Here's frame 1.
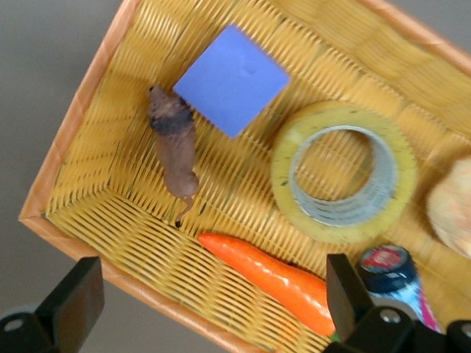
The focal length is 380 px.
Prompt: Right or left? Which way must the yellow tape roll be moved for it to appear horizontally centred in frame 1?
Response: left

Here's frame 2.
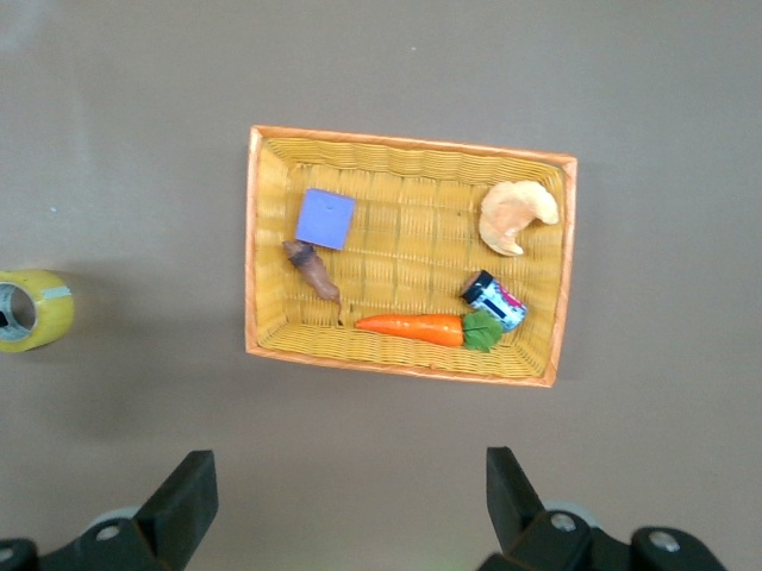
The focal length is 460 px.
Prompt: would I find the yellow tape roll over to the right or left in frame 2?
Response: left

